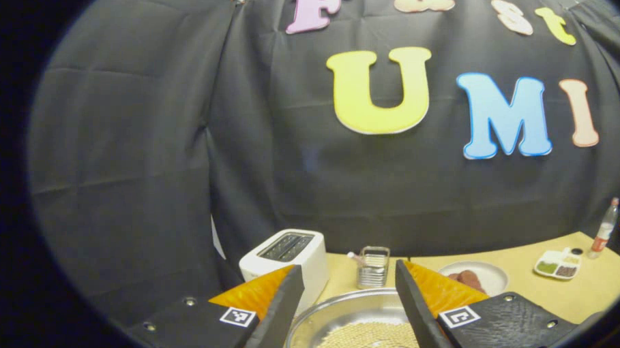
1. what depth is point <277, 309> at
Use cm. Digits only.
9.8
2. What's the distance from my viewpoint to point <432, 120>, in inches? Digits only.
22.8
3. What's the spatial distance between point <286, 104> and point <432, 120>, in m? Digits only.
0.501
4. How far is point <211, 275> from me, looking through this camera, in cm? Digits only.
68.4
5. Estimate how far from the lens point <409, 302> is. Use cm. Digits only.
9.7
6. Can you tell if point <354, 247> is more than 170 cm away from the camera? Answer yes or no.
no
